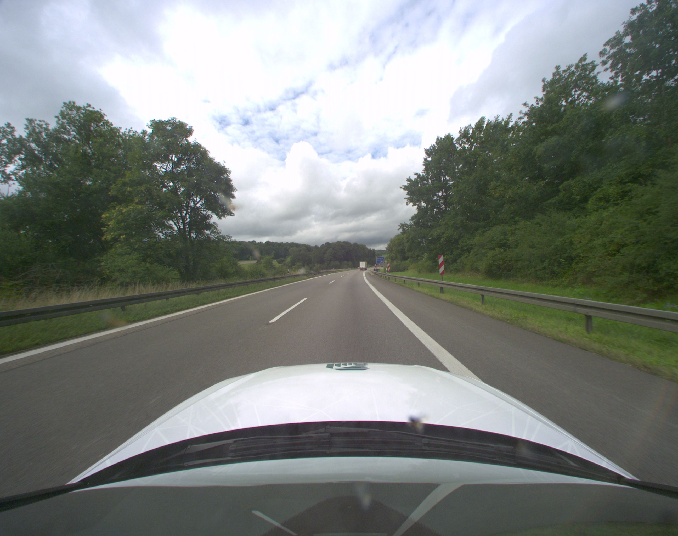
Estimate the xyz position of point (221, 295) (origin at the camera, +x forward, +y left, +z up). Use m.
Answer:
(13.30, 6.43, -1.49)

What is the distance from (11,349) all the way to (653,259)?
1609 centimetres

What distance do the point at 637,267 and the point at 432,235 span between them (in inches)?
812

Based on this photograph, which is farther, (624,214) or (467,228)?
(467,228)

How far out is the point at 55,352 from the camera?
4.82 metres

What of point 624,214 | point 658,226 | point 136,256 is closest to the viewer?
point 658,226

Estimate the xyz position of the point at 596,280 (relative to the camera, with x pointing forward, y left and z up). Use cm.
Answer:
(960, -957, -54)

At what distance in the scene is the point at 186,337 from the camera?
5.74 meters

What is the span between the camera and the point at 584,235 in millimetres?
11328

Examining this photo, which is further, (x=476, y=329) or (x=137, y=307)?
(x=137, y=307)

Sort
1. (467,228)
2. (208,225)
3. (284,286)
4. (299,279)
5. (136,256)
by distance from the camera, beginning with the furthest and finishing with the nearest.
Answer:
(299,279)
(467,228)
(284,286)
(208,225)
(136,256)

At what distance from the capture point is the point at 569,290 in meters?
10.6

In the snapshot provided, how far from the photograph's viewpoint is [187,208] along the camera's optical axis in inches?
735

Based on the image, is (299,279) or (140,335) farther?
(299,279)

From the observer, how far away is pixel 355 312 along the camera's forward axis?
854cm

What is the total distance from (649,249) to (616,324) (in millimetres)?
4208

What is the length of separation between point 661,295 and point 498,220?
1392 cm

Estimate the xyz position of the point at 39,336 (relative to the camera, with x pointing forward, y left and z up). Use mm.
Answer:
(5410, 6484, -1469)

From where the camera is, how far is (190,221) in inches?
685

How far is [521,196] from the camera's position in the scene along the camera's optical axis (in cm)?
1624

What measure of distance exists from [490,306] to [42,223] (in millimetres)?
28682

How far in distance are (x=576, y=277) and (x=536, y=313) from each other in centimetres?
695

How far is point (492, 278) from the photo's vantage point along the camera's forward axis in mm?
19182
